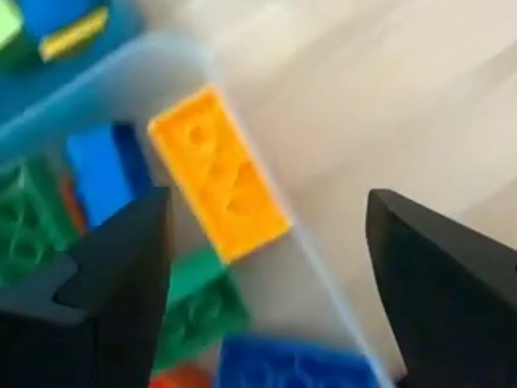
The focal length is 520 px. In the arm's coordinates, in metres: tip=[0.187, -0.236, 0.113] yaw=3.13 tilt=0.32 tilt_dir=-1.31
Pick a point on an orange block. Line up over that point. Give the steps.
Orange block: pixel (221, 174)
Spot straight below the gripper: (257, 159)
Offset right in the image ≈ -0.014 m
Offset up in the image ≈ -0.006 m
Image right, in the arm's axes = (cos(yaw), sin(yaw)) = (cos(3.13), sin(3.13)) = (-1.000, 0.012)
Image up, in the arm's axes = (-sin(yaw), cos(yaw)) = (-0.012, -1.000)
Move = offset right · image right + offset up · image up = -0.014 · (-1.000, 0.012) + (-0.006) · (-0.012, -1.000) = (0.014, 0.006) m
Target = tip + move = (0.187, -0.236) + (0.014, 0.006) = (0.201, -0.230) m
Distance to move = √(0.014² + 0.006²) = 0.015 m
Lined up to begin with (within 0.02 m)? 0.015 < 0.02, so yes
